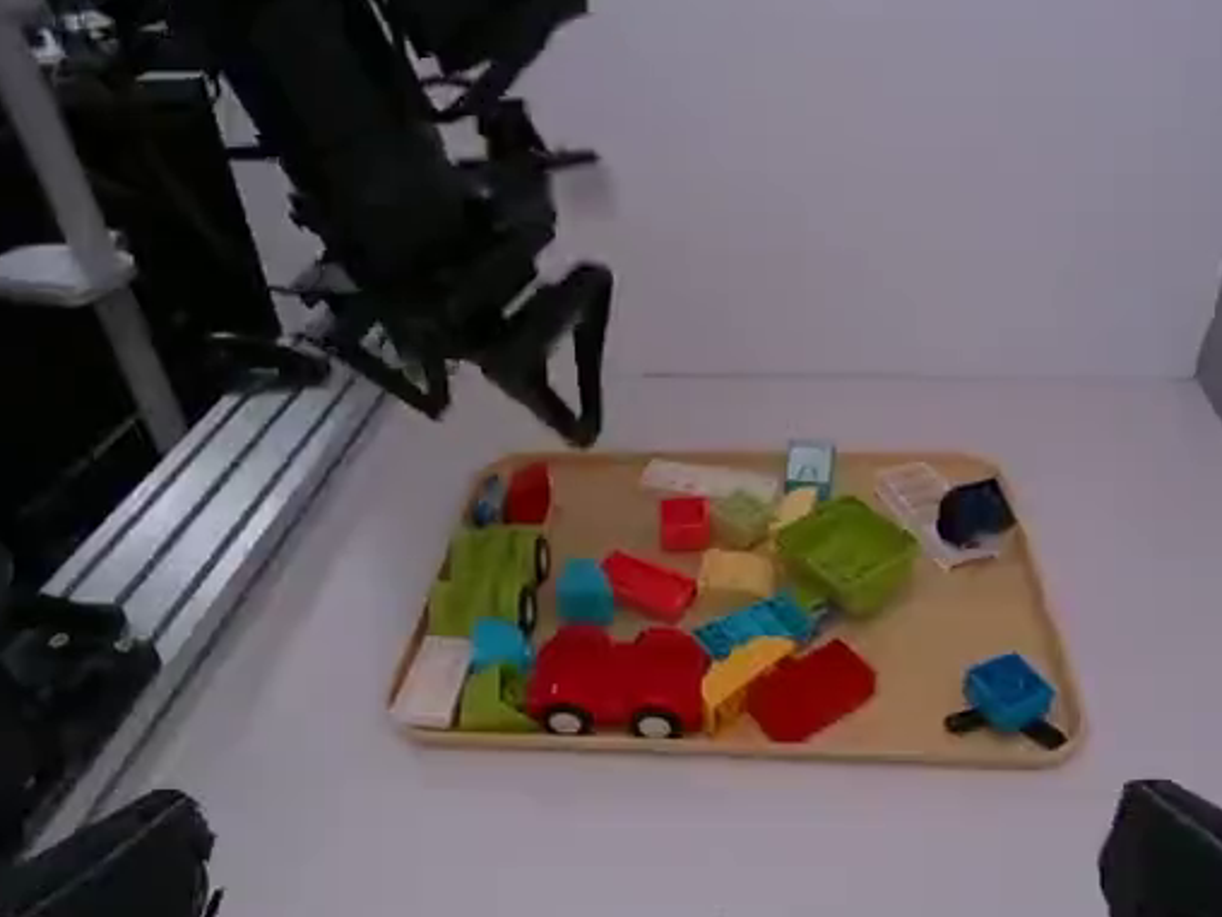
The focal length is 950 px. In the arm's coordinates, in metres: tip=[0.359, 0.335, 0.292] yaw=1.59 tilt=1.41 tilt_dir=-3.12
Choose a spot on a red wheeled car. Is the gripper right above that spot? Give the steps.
Red wheeled car: pixel (619, 679)
Spot straight below the gripper: below the image
Gap right in the image ≈ -0.034 m
Gap up in the image ≈ 0.297 m
Image right, in the arm's axes = (cos(yaw), sin(yaw)) = (cos(1.59), sin(1.59)) = (-0.019, 1.000)
Image up, in the arm's axes = (-sin(yaw), cos(yaw)) = (-1.000, -0.019)
Move = gap right × image right + gap up × image up = -0.034 × (-0.019, 1.000) + 0.297 × (-1.000, -0.019) = (-0.296, -0.040) m
Target = tip + move = (0.359, 0.335) + (-0.296, -0.040) = (0.063, 0.295) m
Length of the move = √((-0.296)² + (-0.040)²) = 0.299 m
Lined up (within 0.02 m)? 0.299 ≥ 0.02, so no
